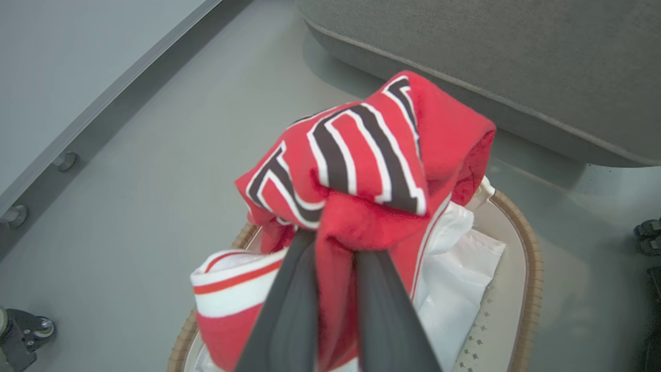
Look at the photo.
Looking at this photo, what's the depth of pixel (282,39)? A rough figure will do. Answer: 531 mm
Could you work out the distance between pixel (282,39) and pixel (76,310)? A rough figure will do. Answer: 583 mm
Give me the range from the camera to pixel (330,65). A rough figure will do. Answer: 497 mm
Pixel (477,211) nearer to the lens than pixel (119,244)? (Y/N) Answer: Y
How far from the camera would you say pixel (95,248) is? A rough figure will do. Answer: 367 mm
